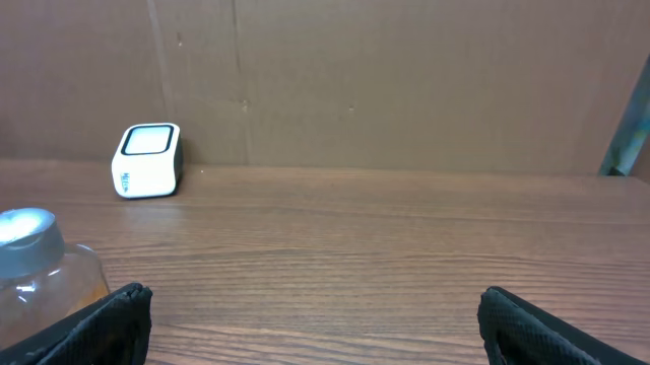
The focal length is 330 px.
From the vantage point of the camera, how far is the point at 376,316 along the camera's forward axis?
1.030 feet

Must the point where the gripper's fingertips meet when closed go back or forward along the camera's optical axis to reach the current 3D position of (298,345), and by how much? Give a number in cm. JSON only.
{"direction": "forward", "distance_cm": 19.1}

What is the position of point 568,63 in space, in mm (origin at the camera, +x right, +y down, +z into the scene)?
(403, -193, 534)

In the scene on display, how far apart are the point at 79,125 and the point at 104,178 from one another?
14.8 centimetres

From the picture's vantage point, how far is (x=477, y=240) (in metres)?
0.426

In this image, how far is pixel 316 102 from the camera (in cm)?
58.9

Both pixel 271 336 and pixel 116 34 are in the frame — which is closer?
pixel 271 336

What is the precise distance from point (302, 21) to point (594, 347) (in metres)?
0.561

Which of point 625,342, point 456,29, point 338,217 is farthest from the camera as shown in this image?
point 456,29

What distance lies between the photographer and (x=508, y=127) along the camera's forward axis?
0.585 meters

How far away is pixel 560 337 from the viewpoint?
0.066 metres

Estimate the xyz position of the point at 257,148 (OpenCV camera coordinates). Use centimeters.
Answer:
(-12.4, -6.3, 63.4)

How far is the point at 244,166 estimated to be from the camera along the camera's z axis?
63.8cm

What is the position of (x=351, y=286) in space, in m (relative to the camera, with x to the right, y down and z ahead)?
(0.032, 0.112, 0.350)

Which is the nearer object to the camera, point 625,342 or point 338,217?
point 625,342

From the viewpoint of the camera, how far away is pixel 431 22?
52.3 centimetres

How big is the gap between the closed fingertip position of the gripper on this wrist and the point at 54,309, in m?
0.170

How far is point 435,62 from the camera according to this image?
547 millimetres

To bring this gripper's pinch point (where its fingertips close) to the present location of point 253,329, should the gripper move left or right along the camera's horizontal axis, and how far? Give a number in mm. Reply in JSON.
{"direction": "left", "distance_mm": 63}

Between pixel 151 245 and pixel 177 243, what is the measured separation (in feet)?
0.100

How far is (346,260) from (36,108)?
0.673 metres

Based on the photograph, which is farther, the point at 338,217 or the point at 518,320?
the point at 338,217

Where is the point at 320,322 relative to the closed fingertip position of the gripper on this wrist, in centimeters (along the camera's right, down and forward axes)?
(-0.1, 9.8, 21.3)

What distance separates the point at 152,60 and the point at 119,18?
0.079 metres

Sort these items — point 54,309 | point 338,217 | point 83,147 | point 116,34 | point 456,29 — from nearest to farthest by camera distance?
point 54,309, point 338,217, point 456,29, point 116,34, point 83,147

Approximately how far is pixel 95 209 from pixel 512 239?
23.22 inches

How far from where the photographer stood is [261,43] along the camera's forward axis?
551 millimetres
